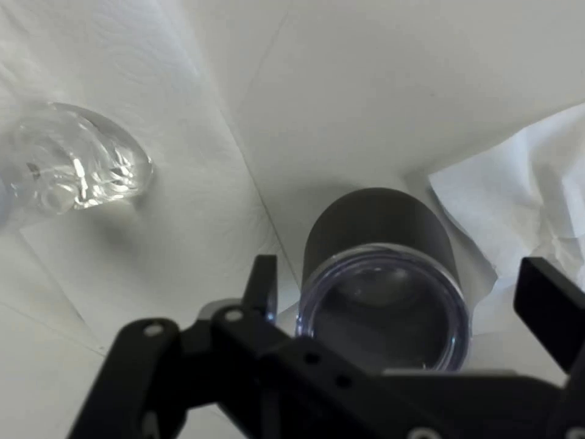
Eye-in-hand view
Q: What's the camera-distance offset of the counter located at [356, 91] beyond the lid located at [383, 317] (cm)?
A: 5 centimeters
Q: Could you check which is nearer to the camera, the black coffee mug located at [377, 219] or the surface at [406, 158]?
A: the black coffee mug located at [377, 219]
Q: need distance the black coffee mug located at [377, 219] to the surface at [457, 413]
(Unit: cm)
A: 15 centimeters
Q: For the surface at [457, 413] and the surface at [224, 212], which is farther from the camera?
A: the surface at [224, 212]
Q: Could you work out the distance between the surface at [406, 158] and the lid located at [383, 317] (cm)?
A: 11 centimeters
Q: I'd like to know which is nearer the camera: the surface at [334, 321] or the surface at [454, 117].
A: the surface at [334, 321]
